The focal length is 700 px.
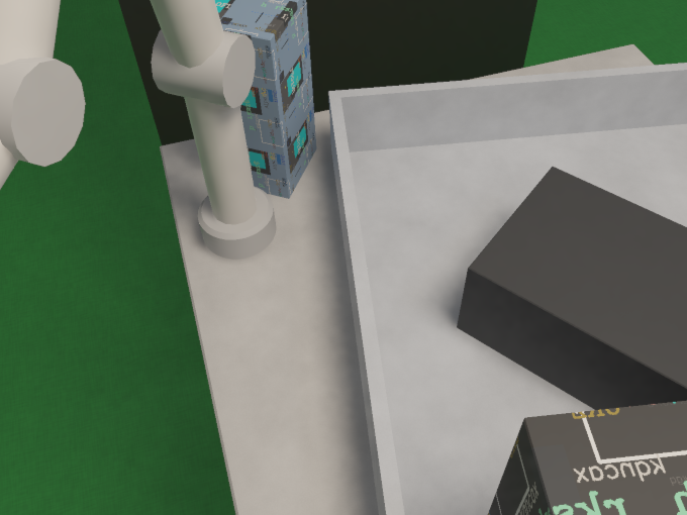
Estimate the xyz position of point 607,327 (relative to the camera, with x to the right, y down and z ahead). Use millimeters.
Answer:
(184, 49, 487)

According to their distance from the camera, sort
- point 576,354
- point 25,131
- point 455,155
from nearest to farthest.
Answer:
point 25,131
point 576,354
point 455,155

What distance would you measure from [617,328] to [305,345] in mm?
244

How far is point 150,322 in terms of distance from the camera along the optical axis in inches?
67.53

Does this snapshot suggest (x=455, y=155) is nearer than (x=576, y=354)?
No

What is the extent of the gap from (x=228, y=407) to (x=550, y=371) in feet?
0.826

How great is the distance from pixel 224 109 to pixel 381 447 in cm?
27.1

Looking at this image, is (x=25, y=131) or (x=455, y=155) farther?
(x=455, y=155)

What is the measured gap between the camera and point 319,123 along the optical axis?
0.759m

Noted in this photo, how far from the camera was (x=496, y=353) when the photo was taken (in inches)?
22.47

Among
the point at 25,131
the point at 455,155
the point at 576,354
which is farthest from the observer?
the point at 455,155

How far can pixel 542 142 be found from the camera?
28.64 inches

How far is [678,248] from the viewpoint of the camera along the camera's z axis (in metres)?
0.529

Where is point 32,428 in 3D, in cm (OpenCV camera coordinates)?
(-68.4, 37.7, 154.7)

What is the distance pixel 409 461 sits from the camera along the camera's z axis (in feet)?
1.692

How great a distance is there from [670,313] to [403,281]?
0.219 meters

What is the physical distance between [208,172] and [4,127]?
260 mm

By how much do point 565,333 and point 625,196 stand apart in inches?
9.47

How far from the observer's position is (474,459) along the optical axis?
51.6 cm

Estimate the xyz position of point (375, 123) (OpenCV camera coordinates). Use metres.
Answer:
(0.032, -0.134, 0.698)

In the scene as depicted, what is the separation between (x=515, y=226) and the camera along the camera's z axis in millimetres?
546

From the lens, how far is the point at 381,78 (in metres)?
1.069
